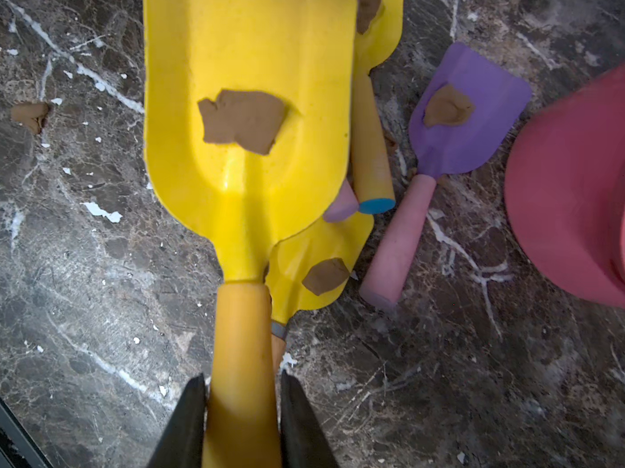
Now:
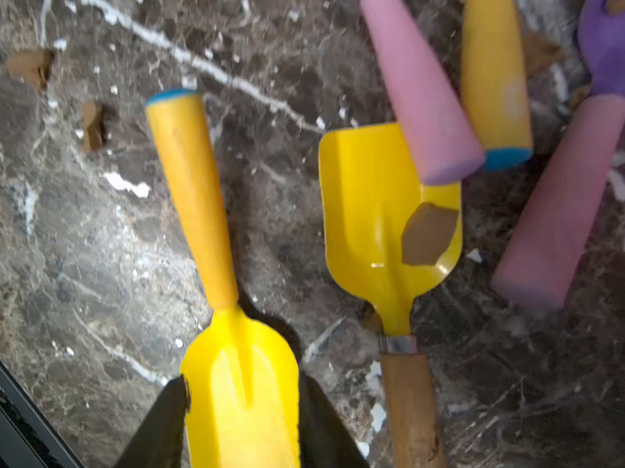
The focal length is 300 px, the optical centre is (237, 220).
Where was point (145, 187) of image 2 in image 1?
[117, 215]
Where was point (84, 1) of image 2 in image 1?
[80, 71]
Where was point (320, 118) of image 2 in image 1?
hidden
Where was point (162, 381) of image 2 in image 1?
[120, 373]
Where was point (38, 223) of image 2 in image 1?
[22, 239]
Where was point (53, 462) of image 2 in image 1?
[13, 451]
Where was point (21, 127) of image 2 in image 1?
[15, 160]
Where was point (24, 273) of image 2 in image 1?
[4, 281]
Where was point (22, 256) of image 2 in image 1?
[4, 266]
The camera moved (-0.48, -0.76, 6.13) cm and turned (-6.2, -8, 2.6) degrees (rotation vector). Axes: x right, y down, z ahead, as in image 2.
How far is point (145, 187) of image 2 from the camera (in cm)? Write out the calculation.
Same point in image 1: (117, 215)
Lens distortion: small
Corrected for the turn = (117, 215) rotated by (6.2, 8, -2.6) degrees = (162, 188)
Shift in x = 162 − 145 = 17 px
Pixels from centre = 162 − 237 = -75 px
Depth = (focal length × move right − pixels from centre × move ahead) ÷ shift = (300 × (-0.48) − (-75) × 6.13) ÷ 17 = (-144 − (-459.75)) ÷ 17 = 315.75 ÷ 17 = 18.6 cm
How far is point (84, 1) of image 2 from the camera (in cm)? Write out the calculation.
Same point in image 1: (80, 71)
Lens distortion: small, but non-square pixels can throw off triangulation
Depth by eye ≈ 18.7 cm
